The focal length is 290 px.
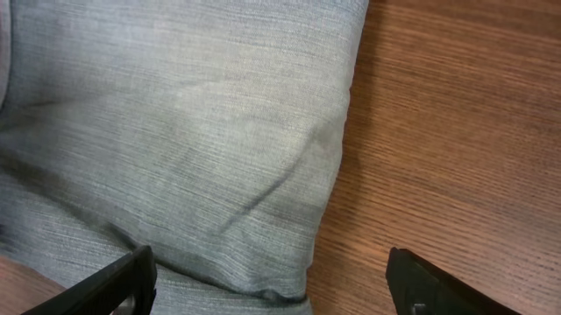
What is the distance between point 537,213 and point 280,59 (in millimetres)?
166

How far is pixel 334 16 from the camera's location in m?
0.169

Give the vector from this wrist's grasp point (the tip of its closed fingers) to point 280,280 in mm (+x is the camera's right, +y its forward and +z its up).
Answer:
(2, 67, -36)

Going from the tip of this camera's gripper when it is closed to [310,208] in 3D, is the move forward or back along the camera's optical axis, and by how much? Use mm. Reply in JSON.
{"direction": "forward", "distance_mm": 69}

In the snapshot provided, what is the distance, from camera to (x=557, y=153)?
149 millimetres

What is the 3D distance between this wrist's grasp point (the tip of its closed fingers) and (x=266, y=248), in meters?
0.071

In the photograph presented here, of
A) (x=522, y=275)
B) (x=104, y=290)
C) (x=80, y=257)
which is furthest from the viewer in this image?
(x=80, y=257)

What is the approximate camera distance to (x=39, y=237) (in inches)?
7.63

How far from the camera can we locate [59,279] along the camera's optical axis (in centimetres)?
18.7

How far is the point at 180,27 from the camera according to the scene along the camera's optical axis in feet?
0.649

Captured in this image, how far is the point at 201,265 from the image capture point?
177mm

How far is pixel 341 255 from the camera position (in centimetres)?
16.5

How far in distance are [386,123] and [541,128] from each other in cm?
8.0

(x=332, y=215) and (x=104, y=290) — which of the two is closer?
(x=104, y=290)

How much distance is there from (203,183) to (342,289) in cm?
10.4

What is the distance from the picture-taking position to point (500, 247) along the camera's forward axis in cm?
15.0

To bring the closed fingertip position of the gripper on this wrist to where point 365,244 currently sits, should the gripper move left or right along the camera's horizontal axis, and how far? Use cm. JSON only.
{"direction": "right", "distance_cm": 5.0}

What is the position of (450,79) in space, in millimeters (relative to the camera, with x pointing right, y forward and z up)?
(99, 162, 45)

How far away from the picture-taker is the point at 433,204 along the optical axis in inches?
6.22

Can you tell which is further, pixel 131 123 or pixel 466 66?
pixel 131 123

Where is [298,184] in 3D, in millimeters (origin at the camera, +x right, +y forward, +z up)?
(12, 166, -16)

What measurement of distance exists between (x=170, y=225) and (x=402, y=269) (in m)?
0.144

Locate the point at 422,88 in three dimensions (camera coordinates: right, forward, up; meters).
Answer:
(0.084, 0.165, 0.039)

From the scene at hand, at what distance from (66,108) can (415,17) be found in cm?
24.9

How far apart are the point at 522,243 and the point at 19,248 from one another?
0.313 metres

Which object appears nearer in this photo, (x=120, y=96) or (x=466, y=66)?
(x=466, y=66)

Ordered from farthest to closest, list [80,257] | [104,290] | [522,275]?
1. [80,257]
2. [522,275]
3. [104,290]
